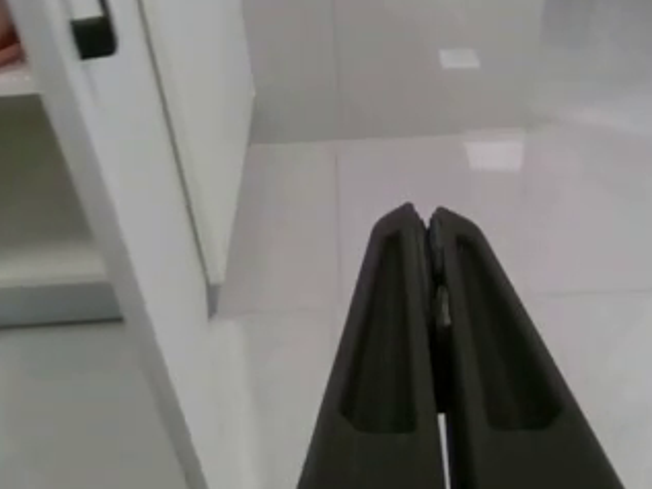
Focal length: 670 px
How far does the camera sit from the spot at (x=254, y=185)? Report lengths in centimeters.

It's 125.3 cm away.

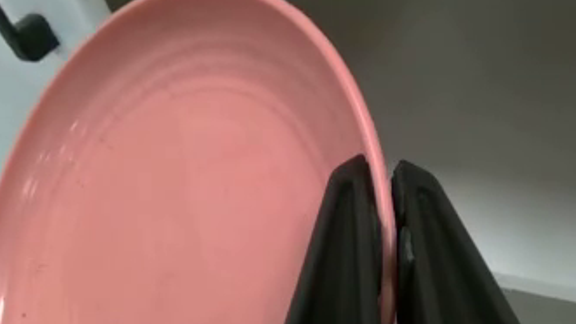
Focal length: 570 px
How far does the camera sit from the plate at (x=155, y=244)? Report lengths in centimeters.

It's 17.0 cm away.

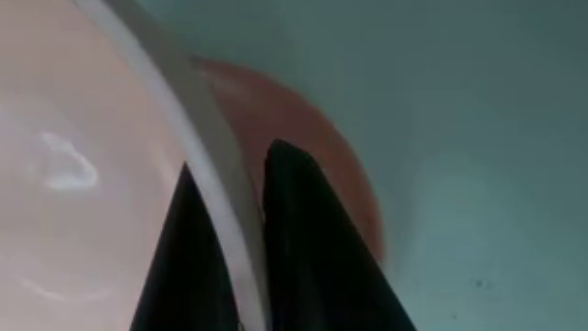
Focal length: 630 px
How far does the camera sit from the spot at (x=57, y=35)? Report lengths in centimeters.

It's 13.0 cm away.

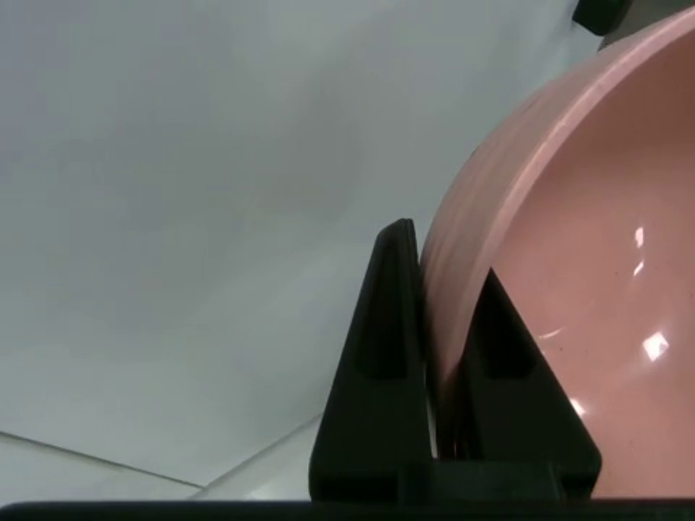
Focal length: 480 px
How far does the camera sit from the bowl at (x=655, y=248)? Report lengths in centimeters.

It's 15.3 cm away.

